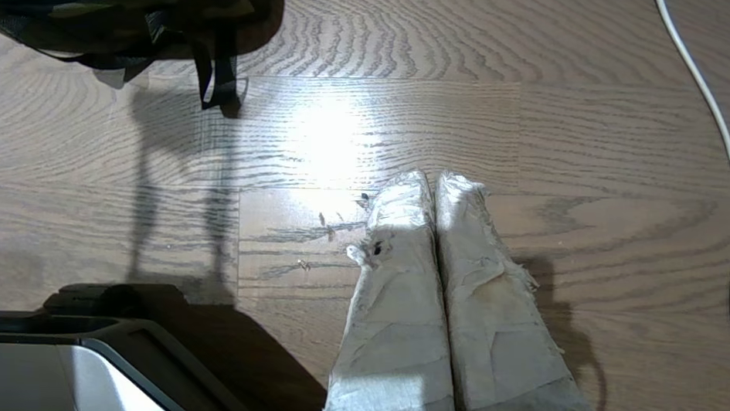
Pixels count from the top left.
I'm wondering how far the bag seen at (123, 15) is from pixel (595, 48). 50.5 cm
I'm wondering how far pixel (516, 25) is from pixel (595, 148). 17.1 cm
I'm wondering how far pixel (699, 154) is from pixel (198, 281). 60.9 cm
I'm wondering how far pixel (24, 225) is from pixel (472, 2). 60.4 cm
Estimate the distance between the camera and pixel (24, 225). Around 62.8 cm.
